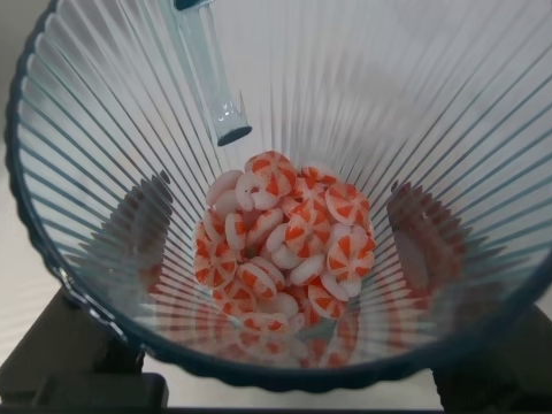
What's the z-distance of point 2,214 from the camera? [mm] 168 millimeters
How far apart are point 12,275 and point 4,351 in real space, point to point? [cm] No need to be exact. 3 centimeters
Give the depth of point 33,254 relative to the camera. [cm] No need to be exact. 16 centimeters
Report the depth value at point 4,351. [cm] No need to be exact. 15 centimeters
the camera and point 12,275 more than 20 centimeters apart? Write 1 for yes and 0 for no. 0
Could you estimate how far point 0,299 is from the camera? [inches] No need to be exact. 6 inches
